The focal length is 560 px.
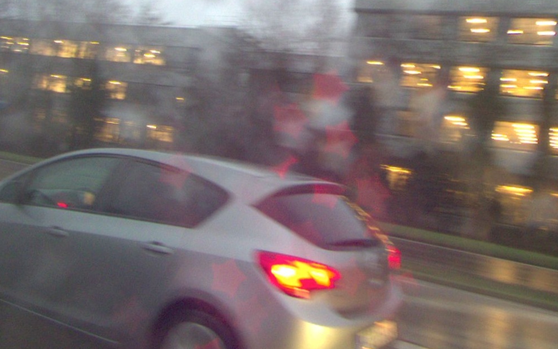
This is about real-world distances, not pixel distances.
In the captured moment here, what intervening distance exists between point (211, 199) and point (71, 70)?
3026cm

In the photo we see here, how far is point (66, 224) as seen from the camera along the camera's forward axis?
3.84 metres

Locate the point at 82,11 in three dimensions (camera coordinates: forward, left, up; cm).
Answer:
(3106, 1080, 866)

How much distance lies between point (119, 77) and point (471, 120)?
63.9 ft

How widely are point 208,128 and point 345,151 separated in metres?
10.0

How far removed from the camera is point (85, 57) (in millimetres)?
32248

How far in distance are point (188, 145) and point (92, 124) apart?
449 inches

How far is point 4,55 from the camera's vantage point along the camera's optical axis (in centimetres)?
3370

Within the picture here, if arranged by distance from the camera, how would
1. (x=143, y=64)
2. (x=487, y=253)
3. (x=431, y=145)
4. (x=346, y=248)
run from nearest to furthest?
1. (x=346, y=248)
2. (x=487, y=253)
3. (x=431, y=145)
4. (x=143, y=64)

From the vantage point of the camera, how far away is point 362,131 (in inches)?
963

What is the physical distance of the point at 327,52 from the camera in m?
25.0

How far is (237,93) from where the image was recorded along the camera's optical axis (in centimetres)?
2997

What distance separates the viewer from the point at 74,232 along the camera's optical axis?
3769 mm

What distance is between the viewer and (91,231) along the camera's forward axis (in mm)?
3686

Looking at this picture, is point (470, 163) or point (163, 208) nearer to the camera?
point (163, 208)

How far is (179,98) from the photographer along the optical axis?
31309 millimetres

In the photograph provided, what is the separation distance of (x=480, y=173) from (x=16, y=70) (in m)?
25.7

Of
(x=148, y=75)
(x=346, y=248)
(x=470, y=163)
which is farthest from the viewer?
(x=148, y=75)

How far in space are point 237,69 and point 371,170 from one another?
9600mm

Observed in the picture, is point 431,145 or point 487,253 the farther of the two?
point 431,145

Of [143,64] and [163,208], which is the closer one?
[163,208]

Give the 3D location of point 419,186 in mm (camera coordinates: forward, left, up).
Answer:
(23559, -5979, -484)

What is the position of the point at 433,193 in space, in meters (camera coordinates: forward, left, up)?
(23.54, -6.57, -0.79)
